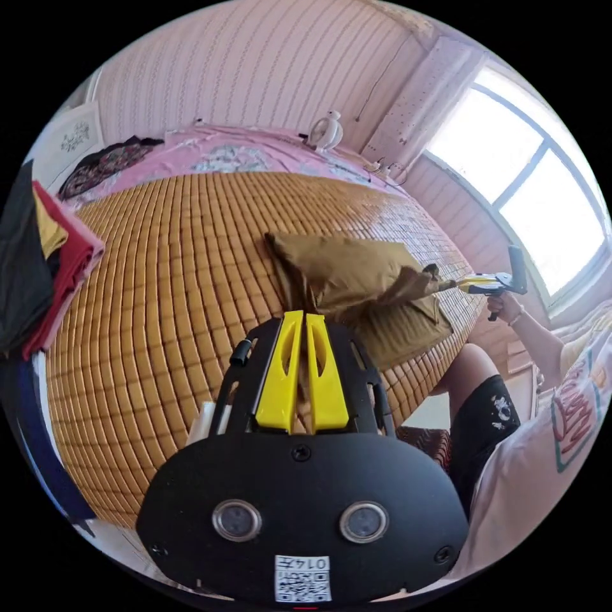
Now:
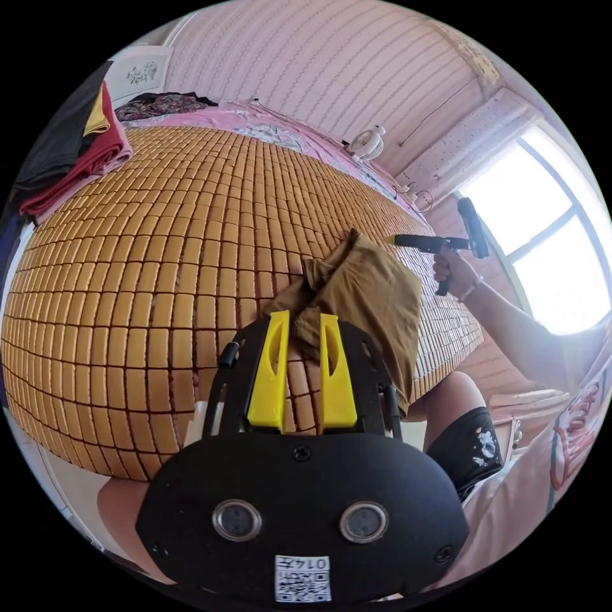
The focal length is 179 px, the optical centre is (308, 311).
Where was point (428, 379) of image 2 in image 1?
[441, 365]
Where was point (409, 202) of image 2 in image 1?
[384, 178]
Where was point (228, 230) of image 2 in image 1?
[241, 308]
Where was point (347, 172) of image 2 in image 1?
[317, 173]
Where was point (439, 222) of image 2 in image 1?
[417, 186]
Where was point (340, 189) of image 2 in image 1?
[318, 201]
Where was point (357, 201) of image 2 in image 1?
[338, 208]
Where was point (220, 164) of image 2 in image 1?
[199, 226]
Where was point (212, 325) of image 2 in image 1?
hidden
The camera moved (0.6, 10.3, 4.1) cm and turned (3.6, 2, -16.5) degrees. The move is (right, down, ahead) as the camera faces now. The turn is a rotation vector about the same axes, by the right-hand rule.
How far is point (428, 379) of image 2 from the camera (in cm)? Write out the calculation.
In image 1: (441, 365)
Lens distortion: too large to triangulate
Depth ≈ 34.2 cm
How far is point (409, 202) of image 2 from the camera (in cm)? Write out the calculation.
In image 1: (384, 178)
Lens distortion: too large to triangulate
Depth ≈ 111.9 cm
